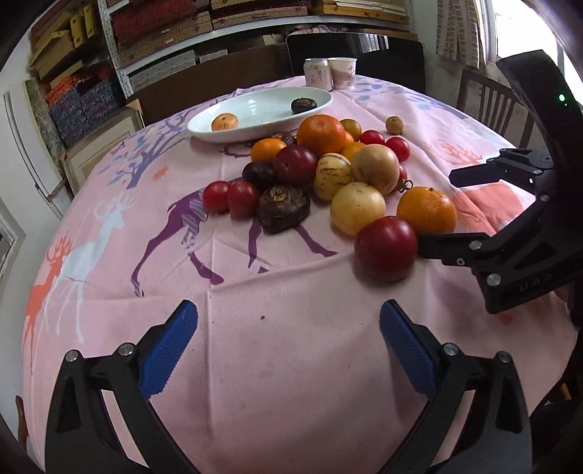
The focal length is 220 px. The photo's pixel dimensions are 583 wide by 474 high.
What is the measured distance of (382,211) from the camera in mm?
147

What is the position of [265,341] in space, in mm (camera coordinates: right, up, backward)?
(-14, -60, -123)

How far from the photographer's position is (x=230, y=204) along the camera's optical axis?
0.185m

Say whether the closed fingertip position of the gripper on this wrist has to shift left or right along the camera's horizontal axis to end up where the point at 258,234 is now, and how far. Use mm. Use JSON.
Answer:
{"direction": "left", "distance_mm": 23}

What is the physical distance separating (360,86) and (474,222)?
0.478 metres

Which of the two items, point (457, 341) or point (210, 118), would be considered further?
point (210, 118)

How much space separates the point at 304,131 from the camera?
0.609 feet

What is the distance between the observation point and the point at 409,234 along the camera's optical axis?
119 millimetres

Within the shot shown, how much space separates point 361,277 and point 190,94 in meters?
1.267

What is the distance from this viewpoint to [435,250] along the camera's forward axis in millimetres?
117

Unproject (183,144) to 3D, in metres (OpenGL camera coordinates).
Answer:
(-0.188, 0.172, -0.345)

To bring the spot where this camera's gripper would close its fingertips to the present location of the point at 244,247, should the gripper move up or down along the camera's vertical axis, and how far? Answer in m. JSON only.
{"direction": "up", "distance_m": 0.029}

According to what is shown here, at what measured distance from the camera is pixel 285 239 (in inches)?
6.79

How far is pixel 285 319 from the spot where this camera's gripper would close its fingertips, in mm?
14

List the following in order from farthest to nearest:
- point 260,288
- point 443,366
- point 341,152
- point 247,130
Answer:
point 247,130
point 341,152
point 260,288
point 443,366

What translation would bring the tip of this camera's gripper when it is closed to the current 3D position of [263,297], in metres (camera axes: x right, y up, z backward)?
(-0.016, -0.003, -0.013)

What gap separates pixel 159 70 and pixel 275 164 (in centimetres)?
127.4

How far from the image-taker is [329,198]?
18.0 centimetres

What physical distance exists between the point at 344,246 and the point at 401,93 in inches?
17.37

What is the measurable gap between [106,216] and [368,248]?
334 mm

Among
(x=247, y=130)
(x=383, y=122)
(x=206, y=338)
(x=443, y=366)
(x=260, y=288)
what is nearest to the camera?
(x=443, y=366)

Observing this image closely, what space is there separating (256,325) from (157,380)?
75 mm

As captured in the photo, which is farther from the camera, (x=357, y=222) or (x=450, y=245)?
(x=357, y=222)

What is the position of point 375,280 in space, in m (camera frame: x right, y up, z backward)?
(0.057, -0.026, -0.136)

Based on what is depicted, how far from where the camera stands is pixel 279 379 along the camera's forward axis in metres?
0.106

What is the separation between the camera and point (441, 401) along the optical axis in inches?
1.54

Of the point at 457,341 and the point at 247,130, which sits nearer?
the point at 457,341
